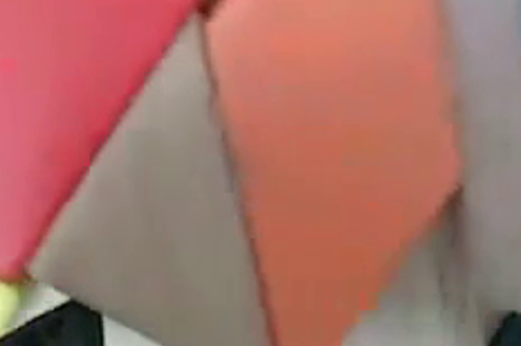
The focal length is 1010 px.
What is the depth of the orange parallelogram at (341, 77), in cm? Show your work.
True size ≈ 2.8 cm
Edges: (214, 97), (449, 61)
Size in pixels = √((449 - 214)² + (97 - 61)²) = 238 px
Distance = focal length · true size / size in pixels = 1010 · 2.8 / 238 = 11.9 cm
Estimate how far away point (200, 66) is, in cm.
11.8
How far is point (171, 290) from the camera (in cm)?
12.6
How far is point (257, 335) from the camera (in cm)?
12.7
